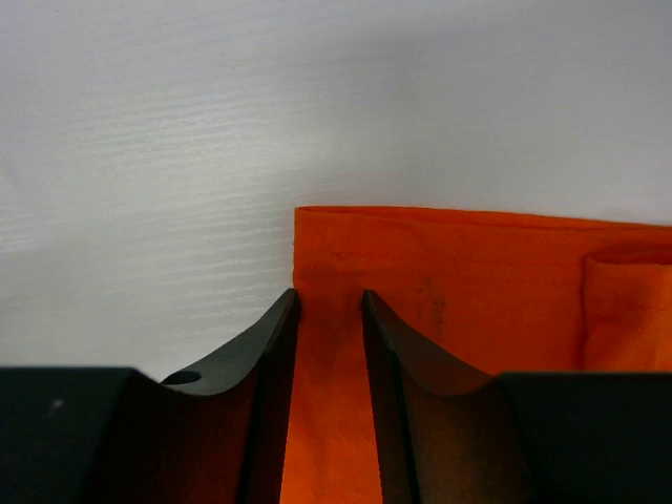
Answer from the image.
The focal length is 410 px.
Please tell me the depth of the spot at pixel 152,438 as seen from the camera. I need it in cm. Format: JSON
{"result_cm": 4.5}

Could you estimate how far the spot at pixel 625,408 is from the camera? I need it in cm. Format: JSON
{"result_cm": 3.3}

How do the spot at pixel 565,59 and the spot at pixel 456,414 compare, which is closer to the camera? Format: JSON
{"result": "spot at pixel 456,414"}

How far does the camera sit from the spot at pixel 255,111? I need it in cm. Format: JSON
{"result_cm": 14.6}

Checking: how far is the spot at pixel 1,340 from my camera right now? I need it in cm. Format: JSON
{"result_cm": 15.9}

